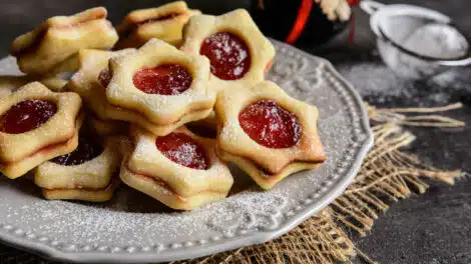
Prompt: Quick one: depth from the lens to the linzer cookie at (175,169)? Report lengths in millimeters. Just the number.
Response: 393

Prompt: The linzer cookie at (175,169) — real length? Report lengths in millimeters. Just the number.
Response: 45

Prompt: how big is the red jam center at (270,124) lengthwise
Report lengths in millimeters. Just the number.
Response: 27

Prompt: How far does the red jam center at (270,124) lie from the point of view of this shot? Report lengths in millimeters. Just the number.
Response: 419

